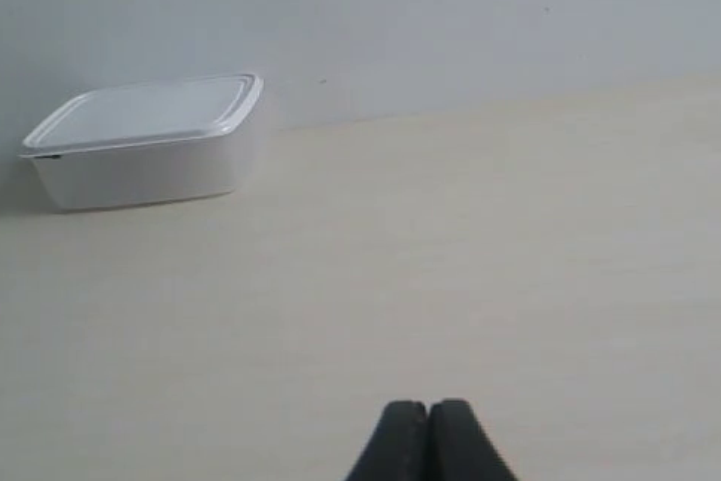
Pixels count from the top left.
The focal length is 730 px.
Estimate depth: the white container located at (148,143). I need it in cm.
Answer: Roughly 58.8cm
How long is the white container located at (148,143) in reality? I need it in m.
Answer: Roughly 0.190m
